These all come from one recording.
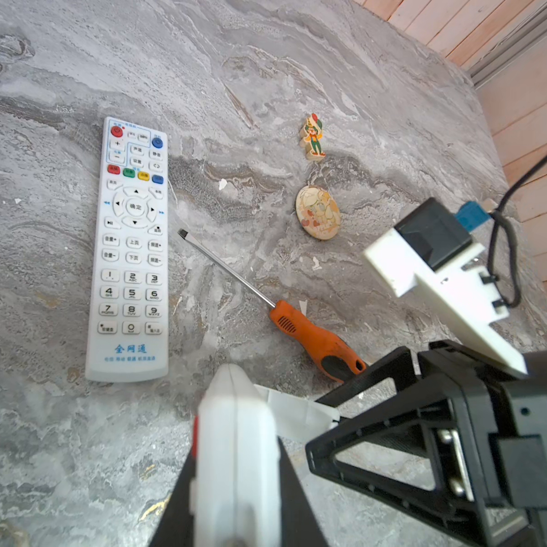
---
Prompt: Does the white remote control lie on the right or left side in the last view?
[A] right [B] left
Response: [B]

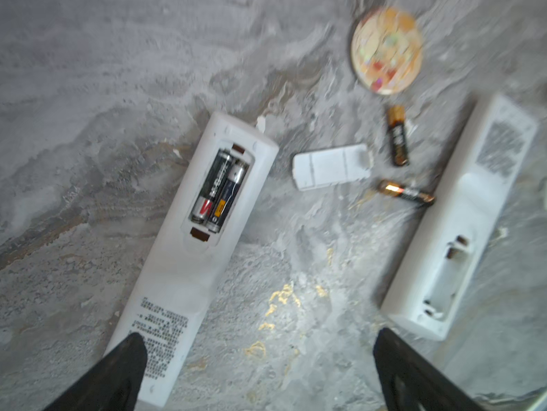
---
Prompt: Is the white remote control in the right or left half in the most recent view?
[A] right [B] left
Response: [A]

